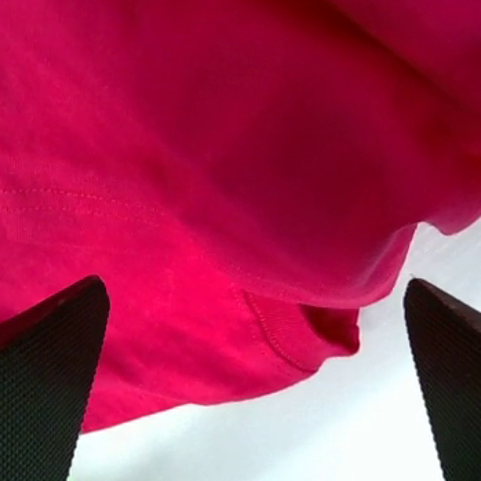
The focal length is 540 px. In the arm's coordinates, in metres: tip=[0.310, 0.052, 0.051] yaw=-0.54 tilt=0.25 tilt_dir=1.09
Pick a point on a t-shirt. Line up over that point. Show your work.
T-shirt: pixel (210, 101)
Where the gripper would land: (253, 263)
Error right in the picture ≈ -0.012 m
Error up in the picture ≈ 0.044 m
Picture right, in the arm's axes = (cos(yaw), sin(yaw)) = (cos(-0.54), sin(-0.54)) = (0.858, -0.514)
Picture up, in the arm's axes = (-sin(yaw), cos(yaw)) = (0.514, 0.858)
Move = error right × picture right + error up × picture up = -0.012 × (0.858, -0.514) + 0.044 × (0.514, 0.858) = (0.012, 0.044) m
Target = tip + move = (0.310, 0.052) + (0.012, 0.044) = (0.322, 0.096) m
Distance to move = √(0.012² + 0.044²) = 0.046 m
Lined up before moving (within 0.02 m)? 0.046 ≥ 0.02, so no
